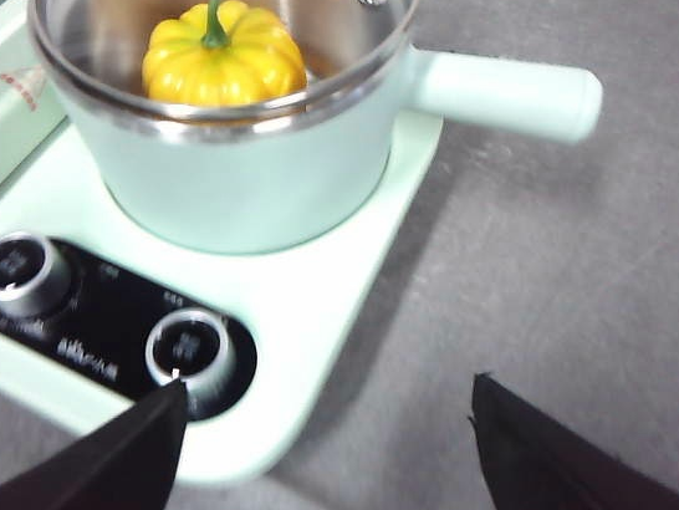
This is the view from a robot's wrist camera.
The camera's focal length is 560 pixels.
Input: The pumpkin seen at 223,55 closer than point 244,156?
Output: no
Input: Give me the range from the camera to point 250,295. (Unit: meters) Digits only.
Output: 0.255
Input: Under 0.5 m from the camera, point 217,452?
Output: yes
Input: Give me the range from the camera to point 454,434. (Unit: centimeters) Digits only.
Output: 28.2
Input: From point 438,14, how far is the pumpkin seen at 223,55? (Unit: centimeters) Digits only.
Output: 24.6
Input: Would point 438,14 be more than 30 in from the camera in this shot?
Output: no
